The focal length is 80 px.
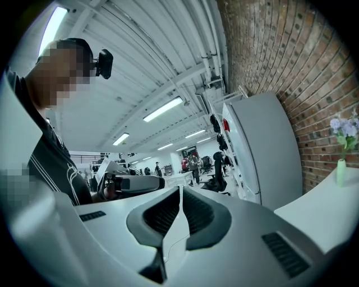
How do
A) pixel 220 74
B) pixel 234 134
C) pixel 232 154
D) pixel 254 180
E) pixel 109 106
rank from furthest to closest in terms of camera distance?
pixel 109 106 → pixel 220 74 → pixel 232 154 → pixel 234 134 → pixel 254 180

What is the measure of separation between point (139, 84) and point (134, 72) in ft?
1.08

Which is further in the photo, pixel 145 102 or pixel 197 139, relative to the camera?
pixel 197 139

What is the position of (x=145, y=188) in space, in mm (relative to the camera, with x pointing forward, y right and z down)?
(132, -60, 75)

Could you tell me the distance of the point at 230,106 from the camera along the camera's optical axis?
68.1cm

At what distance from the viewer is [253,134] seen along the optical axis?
0.59 m

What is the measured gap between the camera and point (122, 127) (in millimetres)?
2636

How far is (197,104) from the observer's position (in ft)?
9.80

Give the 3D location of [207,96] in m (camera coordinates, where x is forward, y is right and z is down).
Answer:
(2.131, 0.781, -1.366)

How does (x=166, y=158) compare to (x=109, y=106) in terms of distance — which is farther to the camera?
(x=166, y=158)

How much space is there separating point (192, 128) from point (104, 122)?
352.2cm

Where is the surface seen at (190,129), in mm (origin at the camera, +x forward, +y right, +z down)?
(3882, 480, -710)

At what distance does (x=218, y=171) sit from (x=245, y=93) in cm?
159.0

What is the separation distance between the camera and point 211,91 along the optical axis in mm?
1949

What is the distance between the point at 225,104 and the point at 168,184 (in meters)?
2.82

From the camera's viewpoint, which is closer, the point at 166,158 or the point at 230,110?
the point at 230,110

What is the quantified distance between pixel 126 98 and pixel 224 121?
92.81 inches

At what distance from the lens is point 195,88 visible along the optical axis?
2.16 m

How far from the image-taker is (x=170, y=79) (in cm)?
159.7

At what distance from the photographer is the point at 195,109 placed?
10.604ft

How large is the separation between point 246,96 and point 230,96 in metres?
0.29

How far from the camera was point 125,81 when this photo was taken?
1.41 meters

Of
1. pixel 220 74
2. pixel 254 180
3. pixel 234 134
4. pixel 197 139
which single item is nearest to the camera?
pixel 254 180
